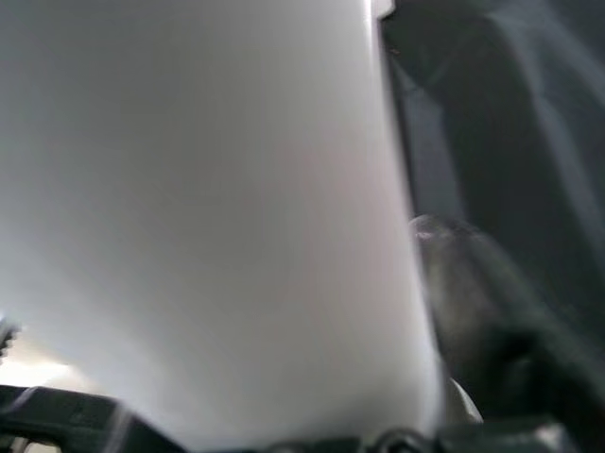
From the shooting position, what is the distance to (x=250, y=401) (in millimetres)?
75

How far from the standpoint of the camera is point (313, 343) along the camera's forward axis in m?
0.071

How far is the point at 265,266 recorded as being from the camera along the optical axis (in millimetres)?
68

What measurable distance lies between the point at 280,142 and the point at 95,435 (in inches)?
3.25

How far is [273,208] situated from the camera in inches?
2.57

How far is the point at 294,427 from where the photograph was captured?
0.074 metres

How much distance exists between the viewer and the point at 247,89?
6.1 cm

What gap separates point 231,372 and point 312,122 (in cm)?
5.8

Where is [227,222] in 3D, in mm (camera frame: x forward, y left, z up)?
(66, 13, 0)

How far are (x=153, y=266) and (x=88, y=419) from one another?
0.055 metres

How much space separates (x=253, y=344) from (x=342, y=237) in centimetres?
2.7

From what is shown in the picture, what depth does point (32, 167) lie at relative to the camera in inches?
2.40

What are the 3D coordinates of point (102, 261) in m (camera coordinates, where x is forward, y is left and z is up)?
(0.068, 0.036, -0.007)

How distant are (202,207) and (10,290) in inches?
1.57

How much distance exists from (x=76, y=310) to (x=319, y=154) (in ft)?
0.189

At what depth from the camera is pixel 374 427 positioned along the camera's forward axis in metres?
0.074

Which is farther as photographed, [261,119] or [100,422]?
[100,422]

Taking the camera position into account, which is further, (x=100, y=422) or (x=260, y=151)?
(x=100, y=422)

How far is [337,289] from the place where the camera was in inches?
2.83

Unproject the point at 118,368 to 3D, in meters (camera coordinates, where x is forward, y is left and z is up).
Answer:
(0.073, 0.035, -0.028)
